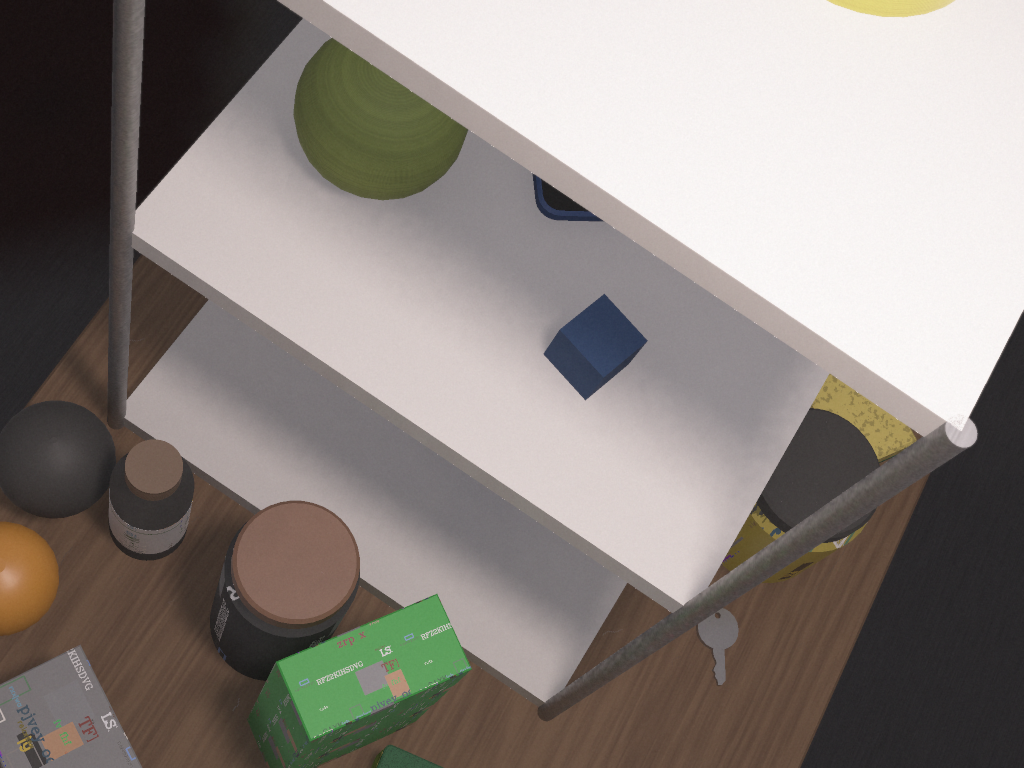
Comparing how far the key seen at [718, 639] and the bottle seen at [150, 500] are from the camera, the farther is the key.
distance from the box seen at [357, 686] to the spot at pixel [28, 519] is roughly 0.27m
Measured from the camera, the jar seen at [283, 586] is 0.80m away.
The box seen at [357, 686] is at a depth of 0.76m.
From the viewpoint of this photo, the spot at pixel [28, 519] is 0.92m away.
Of the spot at pixel [885, 262] and the spot at pixel [428, 209], the camera is closer to the spot at pixel [885, 262].
The estimated depth of the spot at pixel [226, 135] from the camera is 0.75m.
The real-world distance between the spot at pixel [885, 262] and the bottle seen at [150, 500] is approximately 0.47m.
